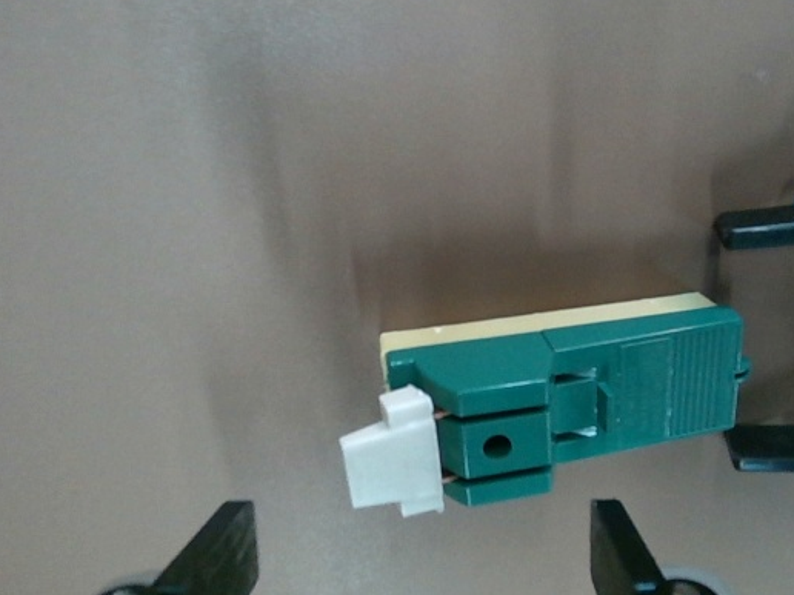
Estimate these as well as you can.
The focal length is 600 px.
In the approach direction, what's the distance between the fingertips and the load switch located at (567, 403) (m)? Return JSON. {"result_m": 0.029}
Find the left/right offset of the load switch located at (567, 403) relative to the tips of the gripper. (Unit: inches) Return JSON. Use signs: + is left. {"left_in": -1.8}
